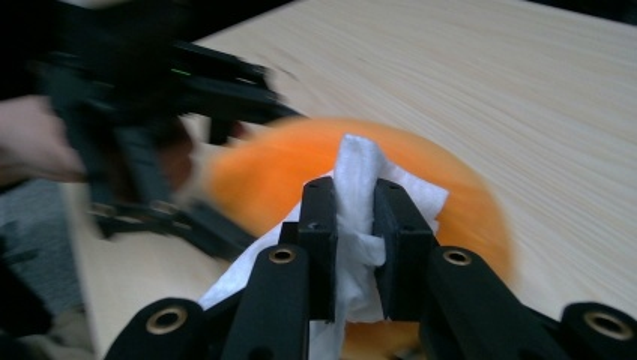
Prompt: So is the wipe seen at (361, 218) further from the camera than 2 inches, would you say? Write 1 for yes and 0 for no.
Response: 1

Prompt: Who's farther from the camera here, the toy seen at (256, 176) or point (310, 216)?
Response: toy seen at (256, 176)

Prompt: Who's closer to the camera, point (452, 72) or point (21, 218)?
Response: point (452, 72)

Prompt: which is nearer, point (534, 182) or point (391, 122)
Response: point (534, 182)

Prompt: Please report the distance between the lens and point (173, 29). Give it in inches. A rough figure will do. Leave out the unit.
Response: 6

